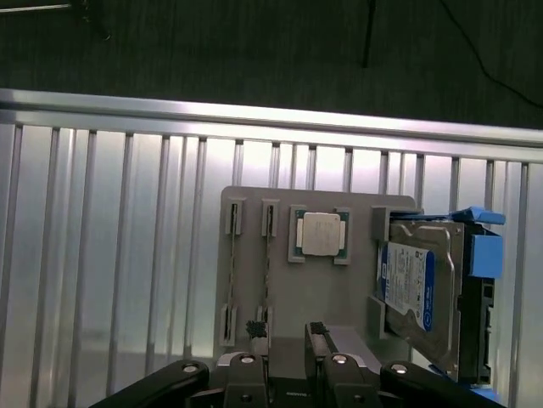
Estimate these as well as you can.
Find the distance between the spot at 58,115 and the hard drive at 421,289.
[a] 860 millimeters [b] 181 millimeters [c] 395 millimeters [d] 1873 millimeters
c
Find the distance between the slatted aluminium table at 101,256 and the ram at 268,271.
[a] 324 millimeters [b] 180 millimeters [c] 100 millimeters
b
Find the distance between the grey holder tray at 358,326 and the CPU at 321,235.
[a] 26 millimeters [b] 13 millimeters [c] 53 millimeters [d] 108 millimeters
d
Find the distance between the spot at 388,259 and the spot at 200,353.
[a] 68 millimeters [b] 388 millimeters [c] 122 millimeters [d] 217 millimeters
d
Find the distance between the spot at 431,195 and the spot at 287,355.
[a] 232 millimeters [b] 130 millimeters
a
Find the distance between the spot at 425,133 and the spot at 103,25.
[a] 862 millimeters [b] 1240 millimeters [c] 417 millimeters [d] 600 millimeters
b
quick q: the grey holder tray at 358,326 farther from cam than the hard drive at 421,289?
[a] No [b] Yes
b
